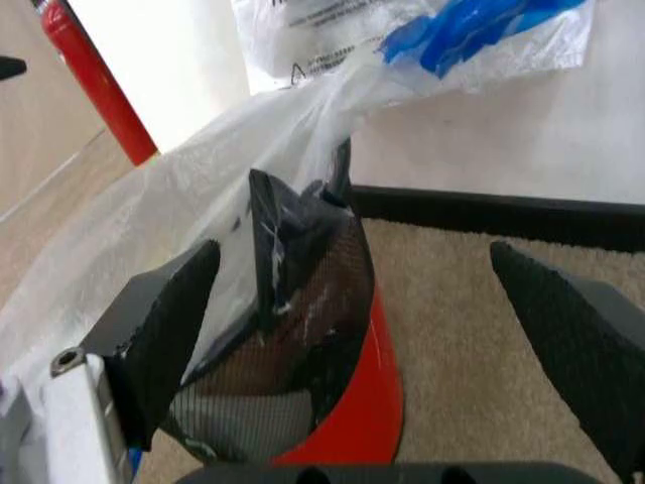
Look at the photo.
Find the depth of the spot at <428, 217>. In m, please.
0.49
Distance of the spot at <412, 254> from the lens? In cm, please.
49
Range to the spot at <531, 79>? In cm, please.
32
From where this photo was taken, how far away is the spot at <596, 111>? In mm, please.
310
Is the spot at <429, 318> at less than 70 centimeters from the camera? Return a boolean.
True
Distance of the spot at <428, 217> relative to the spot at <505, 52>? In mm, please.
234
